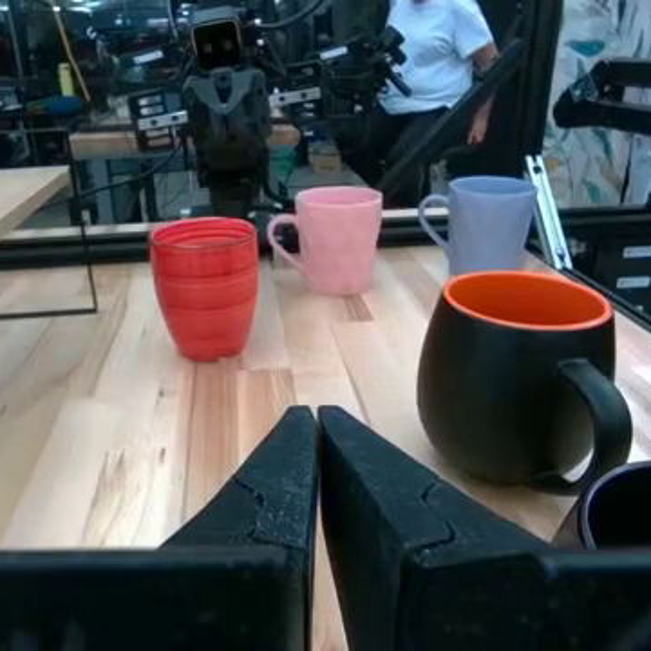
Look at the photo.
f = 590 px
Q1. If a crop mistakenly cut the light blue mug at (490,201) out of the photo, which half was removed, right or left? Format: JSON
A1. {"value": "right"}

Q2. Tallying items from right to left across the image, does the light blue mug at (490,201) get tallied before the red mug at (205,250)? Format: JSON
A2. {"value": "yes"}

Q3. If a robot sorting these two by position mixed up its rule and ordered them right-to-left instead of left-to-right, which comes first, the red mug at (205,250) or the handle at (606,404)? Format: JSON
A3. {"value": "the handle"}

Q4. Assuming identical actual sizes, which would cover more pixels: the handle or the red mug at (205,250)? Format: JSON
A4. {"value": "the handle"}

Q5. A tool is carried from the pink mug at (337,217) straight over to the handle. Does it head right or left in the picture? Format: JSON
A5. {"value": "right"}

